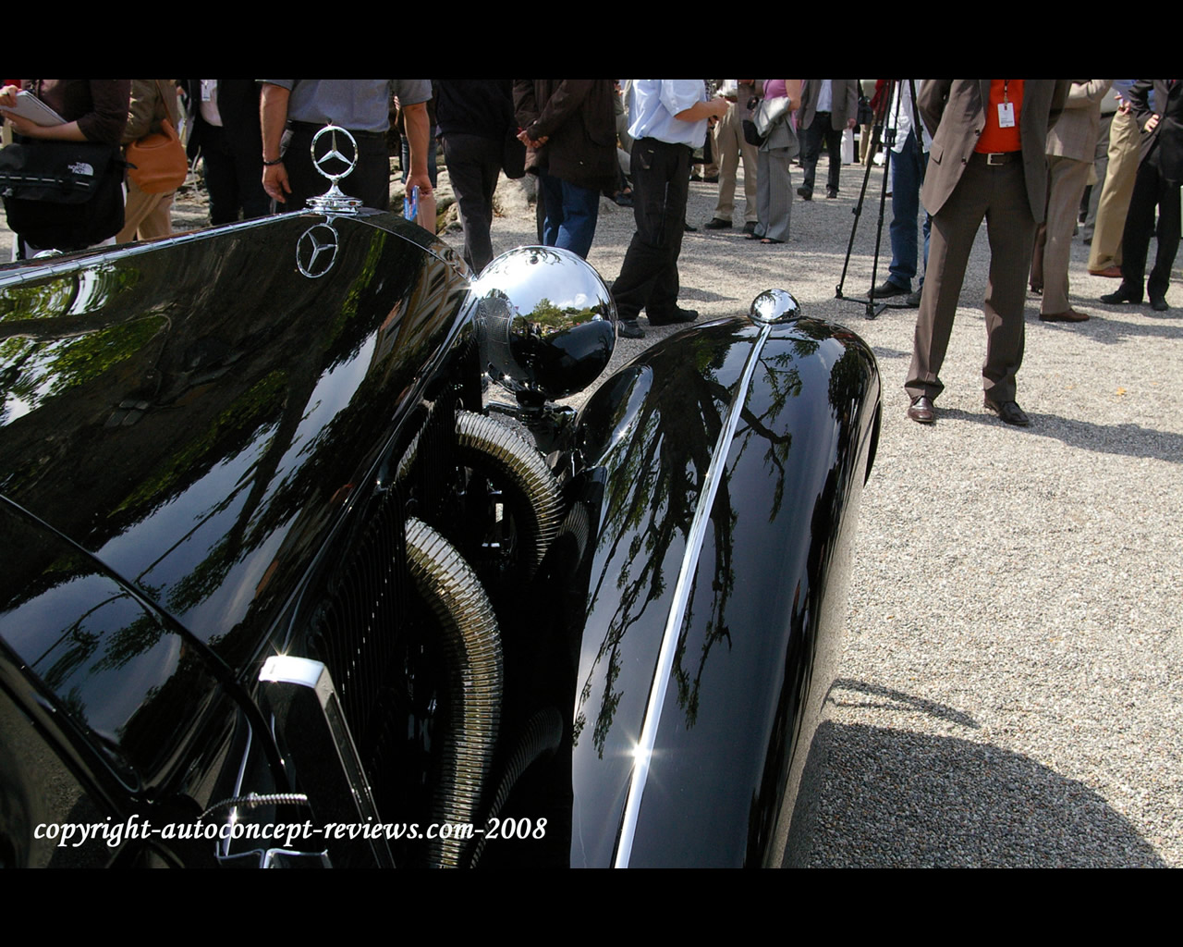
Distance of the dark trousers at (1001,286) from the lens? Answer: Roughly 437 centimetres.
